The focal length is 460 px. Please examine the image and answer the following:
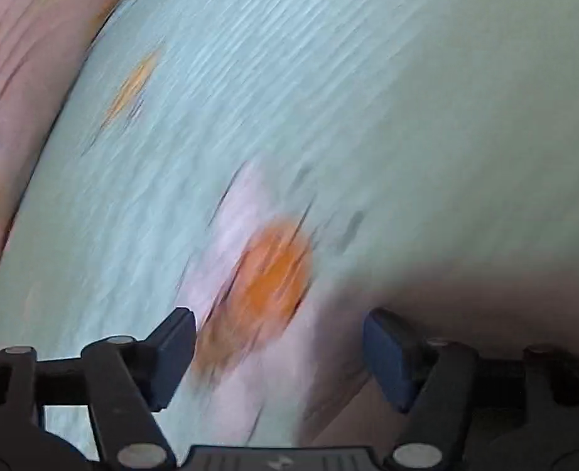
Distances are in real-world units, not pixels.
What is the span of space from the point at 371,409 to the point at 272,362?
58 mm

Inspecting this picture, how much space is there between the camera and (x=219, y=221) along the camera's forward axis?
11.09 inches

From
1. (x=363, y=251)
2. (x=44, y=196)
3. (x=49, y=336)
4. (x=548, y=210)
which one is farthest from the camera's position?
(x=44, y=196)

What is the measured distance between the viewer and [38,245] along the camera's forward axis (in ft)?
1.636

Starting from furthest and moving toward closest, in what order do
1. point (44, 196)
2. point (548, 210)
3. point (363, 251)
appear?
point (44, 196) > point (363, 251) > point (548, 210)

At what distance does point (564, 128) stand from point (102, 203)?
38.4 centimetres

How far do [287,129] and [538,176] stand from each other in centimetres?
15.6

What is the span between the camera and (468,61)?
20.2cm

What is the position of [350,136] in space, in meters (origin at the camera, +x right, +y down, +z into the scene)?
(0.032, -0.052, 0.237)

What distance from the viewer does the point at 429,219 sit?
185mm

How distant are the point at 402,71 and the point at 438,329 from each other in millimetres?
138

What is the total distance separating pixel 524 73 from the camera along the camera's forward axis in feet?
0.586

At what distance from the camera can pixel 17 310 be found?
1.537 feet

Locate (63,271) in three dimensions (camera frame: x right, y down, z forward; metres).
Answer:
(-0.221, 0.038, 0.417)

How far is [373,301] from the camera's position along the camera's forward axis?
0.188m

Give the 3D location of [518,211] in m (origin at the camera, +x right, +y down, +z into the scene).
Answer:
(0.086, -0.008, 0.159)

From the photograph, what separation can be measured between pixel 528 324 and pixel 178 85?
0.366 meters

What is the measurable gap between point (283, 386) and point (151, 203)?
0.657 feet

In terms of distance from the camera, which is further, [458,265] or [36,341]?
[36,341]

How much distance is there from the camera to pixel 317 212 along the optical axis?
0.756 ft

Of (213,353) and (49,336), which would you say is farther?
(49,336)

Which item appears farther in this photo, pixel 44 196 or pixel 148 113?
pixel 44 196

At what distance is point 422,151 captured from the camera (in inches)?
7.92
